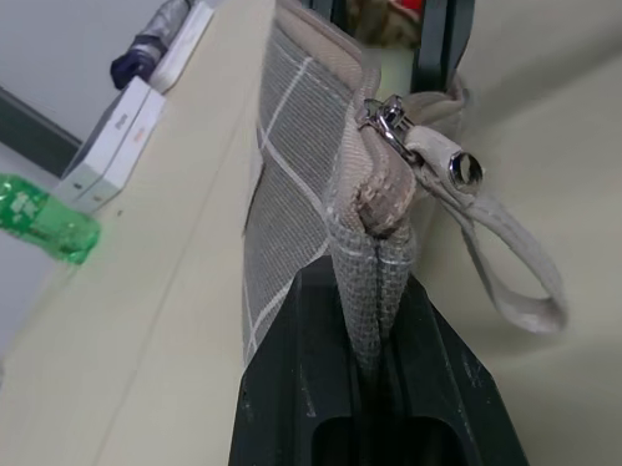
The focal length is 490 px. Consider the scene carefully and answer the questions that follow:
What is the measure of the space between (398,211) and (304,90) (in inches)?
2.82

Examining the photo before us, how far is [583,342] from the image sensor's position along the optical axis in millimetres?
123

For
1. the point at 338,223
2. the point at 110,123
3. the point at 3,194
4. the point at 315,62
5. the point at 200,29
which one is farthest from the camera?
the point at 200,29

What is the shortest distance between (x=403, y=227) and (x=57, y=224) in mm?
519

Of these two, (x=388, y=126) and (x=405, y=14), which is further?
(x=405, y=14)

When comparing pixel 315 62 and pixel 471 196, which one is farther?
pixel 315 62

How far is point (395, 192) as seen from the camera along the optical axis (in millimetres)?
67

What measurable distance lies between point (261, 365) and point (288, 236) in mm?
69

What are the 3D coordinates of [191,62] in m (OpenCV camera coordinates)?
(-0.173, -0.246, 0.700)

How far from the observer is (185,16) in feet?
2.46

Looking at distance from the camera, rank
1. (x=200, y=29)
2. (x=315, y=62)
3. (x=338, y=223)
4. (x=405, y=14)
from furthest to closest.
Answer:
(x=200, y=29) > (x=405, y=14) > (x=315, y=62) > (x=338, y=223)

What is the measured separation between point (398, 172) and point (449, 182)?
12mm

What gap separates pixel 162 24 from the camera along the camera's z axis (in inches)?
27.99

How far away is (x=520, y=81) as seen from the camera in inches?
7.71

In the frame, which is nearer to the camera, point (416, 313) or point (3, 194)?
point (416, 313)

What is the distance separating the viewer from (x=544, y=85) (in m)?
0.18

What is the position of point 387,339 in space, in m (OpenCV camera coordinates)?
(0.010, 0.015, 0.067)

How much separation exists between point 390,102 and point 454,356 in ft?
0.15

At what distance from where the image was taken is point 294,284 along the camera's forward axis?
76 millimetres

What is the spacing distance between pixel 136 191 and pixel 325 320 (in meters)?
0.50

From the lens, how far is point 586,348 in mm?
122

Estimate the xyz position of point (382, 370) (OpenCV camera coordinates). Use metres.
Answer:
(0.010, 0.019, 0.066)

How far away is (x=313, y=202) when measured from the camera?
122 mm
